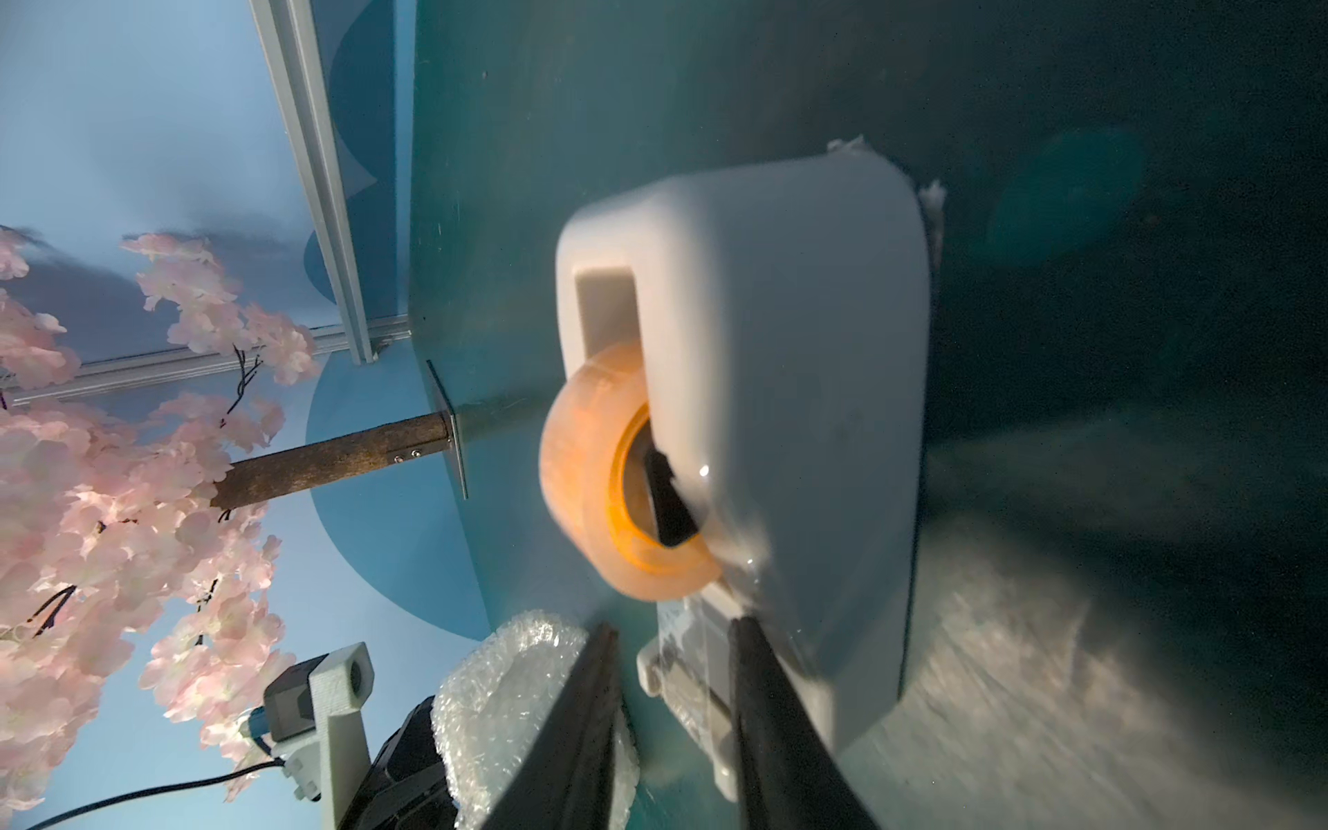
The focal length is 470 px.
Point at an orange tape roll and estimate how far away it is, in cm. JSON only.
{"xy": [592, 476], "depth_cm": 7.9}
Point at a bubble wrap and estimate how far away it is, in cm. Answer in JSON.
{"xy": [495, 698], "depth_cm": 24.8}
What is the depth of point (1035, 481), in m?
0.08
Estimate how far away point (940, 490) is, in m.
0.09
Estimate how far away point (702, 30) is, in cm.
11.2
